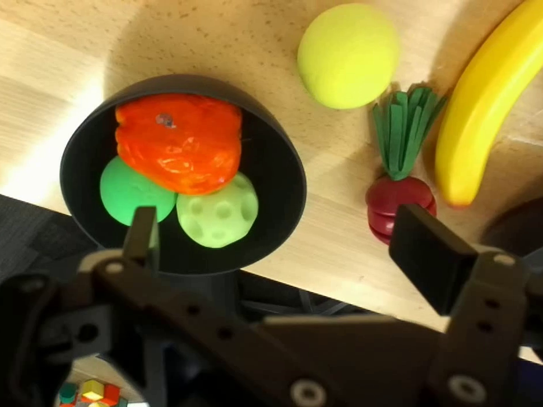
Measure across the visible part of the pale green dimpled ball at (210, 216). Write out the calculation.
Physical size ≈ 5.9 cm
Opposite edges: (182, 228), (257, 199)
Apparent size = √((257 − 182)² + (228 − 199)²) = 80 px
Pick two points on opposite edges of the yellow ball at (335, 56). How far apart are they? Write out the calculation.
Physical size ≈ 5.6 cm
Opposite edges: (297, 56), (399, 56)
Apparent size = 399 − 297 = 102 px
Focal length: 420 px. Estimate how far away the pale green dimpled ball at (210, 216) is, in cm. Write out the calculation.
Distance = focal length × physical size / apparent size = 420 × 5.9 / 80 = 31.0 cm
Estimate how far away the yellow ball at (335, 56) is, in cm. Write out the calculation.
Distance = focal length × physical size / apparent size = 420 × 5.6 / 102 = 23.1 cm
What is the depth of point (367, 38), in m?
0.230
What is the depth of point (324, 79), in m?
0.246
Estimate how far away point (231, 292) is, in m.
1.701
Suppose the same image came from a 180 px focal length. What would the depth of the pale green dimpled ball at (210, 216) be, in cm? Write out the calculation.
Distance = focal length × physical size / apparent size = 180 × 5.9 / 80 = 13.3 cm
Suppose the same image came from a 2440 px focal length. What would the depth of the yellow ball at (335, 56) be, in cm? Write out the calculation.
Distance = focal length × physical size / apparent size = 2440 × 5.6 / 102 = 134.0 cm
